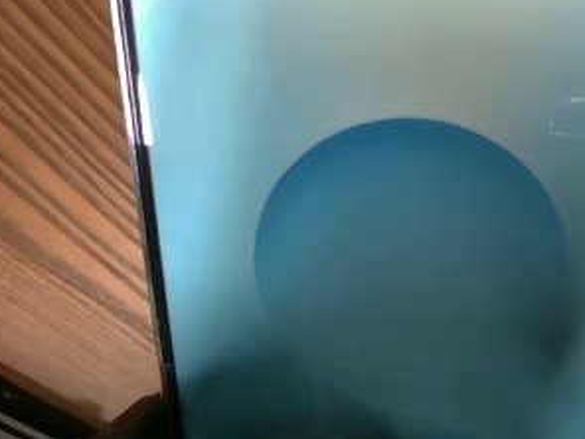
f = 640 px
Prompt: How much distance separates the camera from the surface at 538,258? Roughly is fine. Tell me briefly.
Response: 77 mm.

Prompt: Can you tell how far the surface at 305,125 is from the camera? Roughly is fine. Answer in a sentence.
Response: I'd say 77 mm.

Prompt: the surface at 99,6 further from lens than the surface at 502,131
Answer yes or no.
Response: Yes

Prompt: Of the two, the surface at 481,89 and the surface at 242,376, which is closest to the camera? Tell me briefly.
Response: Going with the surface at 481,89.

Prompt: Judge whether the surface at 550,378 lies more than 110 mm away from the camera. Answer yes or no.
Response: No

